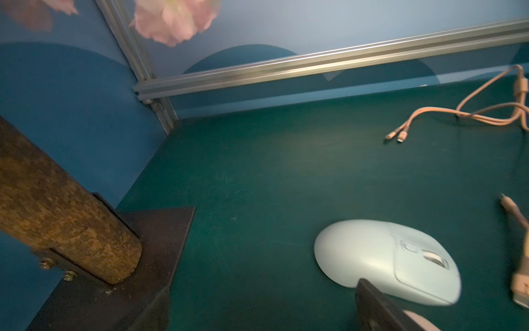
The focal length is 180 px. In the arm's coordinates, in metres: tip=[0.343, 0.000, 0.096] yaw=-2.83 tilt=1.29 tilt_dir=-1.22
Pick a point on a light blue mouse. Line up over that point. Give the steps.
Light blue mouse: at (383, 258)
Spot straight below the gripper: (275, 326)
Error right in the picture ~ 0.093 m
Error up in the picture ~ 0.034 m
Picture right, in the arm's axes = (cos(yaw), sin(yaw)) = (cos(-2.83), sin(-2.83)) = (-0.952, -0.307)
Picture up, in the arm's axes = (-sin(yaw), cos(yaw)) = (0.307, -0.952)
Move = error right * picture right + error up * picture up = 0.093 * (-0.952, -0.307) + 0.034 * (0.307, -0.952) = (-0.078, -0.061) m
Goal = tip + move = (0.343, 0.000) + (-0.078, -0.061) = (0.265, -0.061) m
Distance to move = sqrt((-0.078)**2 + (-0.061)**2) = 0.099 m
Lined up before the move (within 0.02 m)? 0.099 >= 0.02, so no
